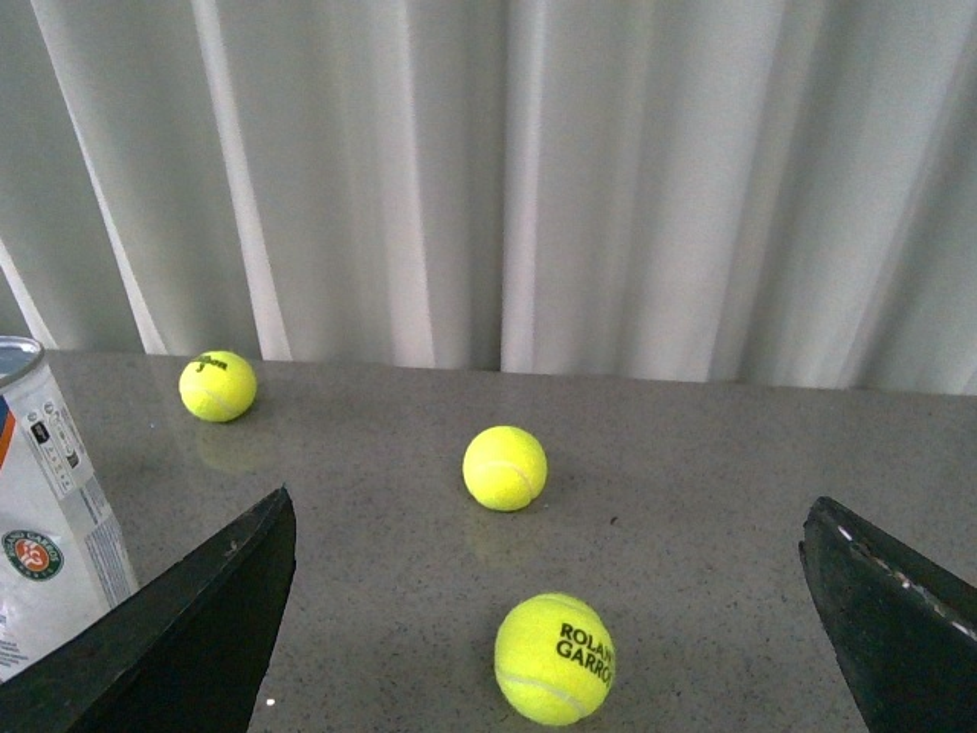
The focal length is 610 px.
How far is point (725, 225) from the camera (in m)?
0.579
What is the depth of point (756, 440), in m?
0.581
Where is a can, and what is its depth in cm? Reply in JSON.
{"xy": [48, 506], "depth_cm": 27.0}
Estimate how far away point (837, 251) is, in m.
0.600
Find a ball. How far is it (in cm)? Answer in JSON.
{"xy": [554, 660], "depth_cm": 31.9}
